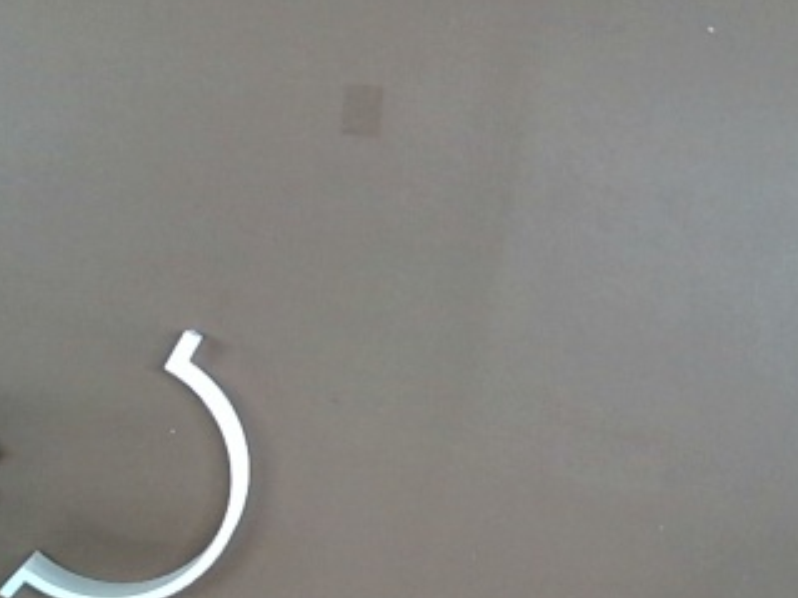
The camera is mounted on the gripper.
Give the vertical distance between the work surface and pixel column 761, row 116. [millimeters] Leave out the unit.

0

